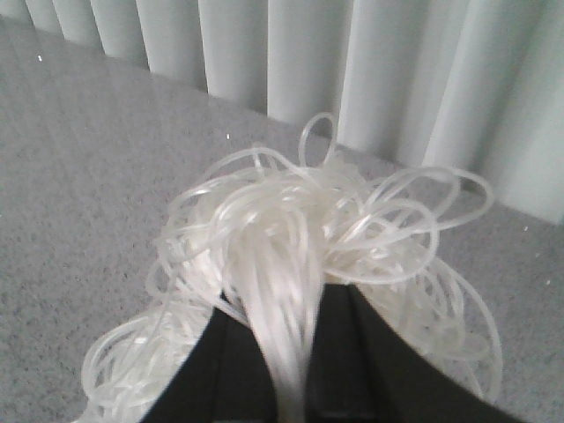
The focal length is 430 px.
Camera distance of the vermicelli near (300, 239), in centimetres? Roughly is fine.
roughly 12 centimetres
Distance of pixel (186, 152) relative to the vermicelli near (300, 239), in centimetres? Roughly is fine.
roughly 51 centimetres
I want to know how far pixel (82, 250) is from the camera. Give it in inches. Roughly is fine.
roughly 18 inches
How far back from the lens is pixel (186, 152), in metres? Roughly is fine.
roughly 0.60 metres
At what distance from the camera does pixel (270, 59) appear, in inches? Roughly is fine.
roughly 25 inches
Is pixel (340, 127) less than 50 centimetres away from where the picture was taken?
no
